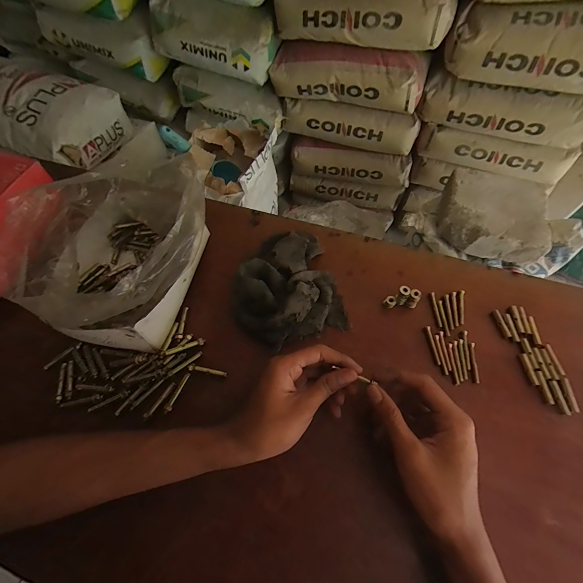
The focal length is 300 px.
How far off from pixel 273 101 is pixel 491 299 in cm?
81.9

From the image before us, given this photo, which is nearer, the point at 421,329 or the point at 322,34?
the point at 421,329

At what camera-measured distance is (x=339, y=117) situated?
0.864m

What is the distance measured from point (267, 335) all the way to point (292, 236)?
149 mm

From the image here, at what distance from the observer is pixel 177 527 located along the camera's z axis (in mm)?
290

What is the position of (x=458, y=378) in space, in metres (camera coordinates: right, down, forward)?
(0.196, 0.102, 0.349)

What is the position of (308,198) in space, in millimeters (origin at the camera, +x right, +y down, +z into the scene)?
(64, -357, 1149)

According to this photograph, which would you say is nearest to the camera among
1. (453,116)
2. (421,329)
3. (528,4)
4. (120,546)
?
(120,546)

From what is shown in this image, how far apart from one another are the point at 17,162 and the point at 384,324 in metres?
0.534

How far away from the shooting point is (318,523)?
29.1cm

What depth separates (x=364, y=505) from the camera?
0.293 meters

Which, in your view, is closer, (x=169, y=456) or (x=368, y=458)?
(x=169, y=456)

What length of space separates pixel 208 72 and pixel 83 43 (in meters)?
0.409

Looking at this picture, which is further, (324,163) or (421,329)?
(324,163)

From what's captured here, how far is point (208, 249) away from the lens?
0.439 meters

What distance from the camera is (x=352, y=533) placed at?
28.6cm

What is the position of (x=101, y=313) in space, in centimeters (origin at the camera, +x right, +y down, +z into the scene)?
(-19.7, 2.3, 30.8)

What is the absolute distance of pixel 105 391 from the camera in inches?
13.39

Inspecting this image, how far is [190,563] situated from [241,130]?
78.1cm

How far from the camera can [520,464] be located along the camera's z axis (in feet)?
1.030

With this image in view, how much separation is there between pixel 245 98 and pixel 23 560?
1.033 metres

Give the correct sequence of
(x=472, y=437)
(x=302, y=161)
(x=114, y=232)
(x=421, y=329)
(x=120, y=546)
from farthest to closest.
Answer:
(x=302, y=161)
(x=114, y=232)
(x=421, y=329)
(x=120, y=546)
(x=472, y=437)

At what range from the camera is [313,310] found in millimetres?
378
